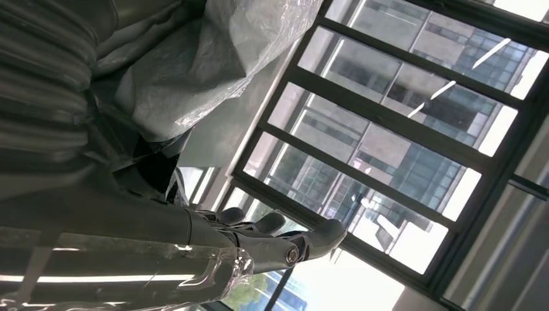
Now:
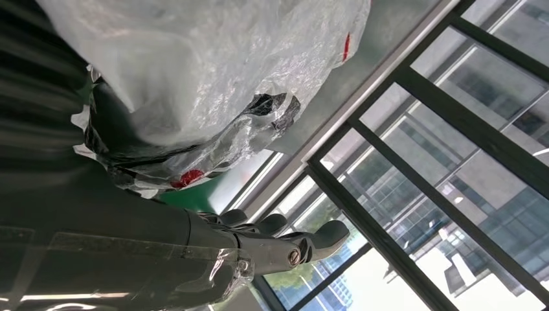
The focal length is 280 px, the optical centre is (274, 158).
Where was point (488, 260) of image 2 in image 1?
[403, 211]
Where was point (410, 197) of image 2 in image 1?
[330, 181]
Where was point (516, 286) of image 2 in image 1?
[427, 224]
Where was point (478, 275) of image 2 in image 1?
[400, 227]
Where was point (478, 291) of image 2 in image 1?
[404, 240]
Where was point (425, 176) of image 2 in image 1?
[337, 157]
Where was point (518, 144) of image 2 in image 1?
[396, 110]
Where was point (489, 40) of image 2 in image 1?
[351, 32]
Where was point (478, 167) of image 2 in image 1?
[373, 138]
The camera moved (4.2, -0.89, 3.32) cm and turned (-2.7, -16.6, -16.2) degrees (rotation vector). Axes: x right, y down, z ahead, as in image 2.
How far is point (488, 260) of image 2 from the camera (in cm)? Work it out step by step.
Match in image 1: (403, 211)
Lens distortion: small
With the camera's turn undone = (403, 211) rotated by (2.7, 16.6, 16.2) degrees = (493, 259)
Disparity in x = 493 - 488 = 5 px, too small to triangulate
Depth by eye ~ 194.3 cm
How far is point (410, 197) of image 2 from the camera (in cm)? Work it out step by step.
Match in image 1: (330, 181)
Lens distortion: small
With the camera's turn undone = (330, 181) rotated by (2.7, 16.6, 16.2) degrees = (413, 198)
Disparity in x = 413 - 410 = 3 px, too small to triangulate
Depth by eye ~ 224.1 cm
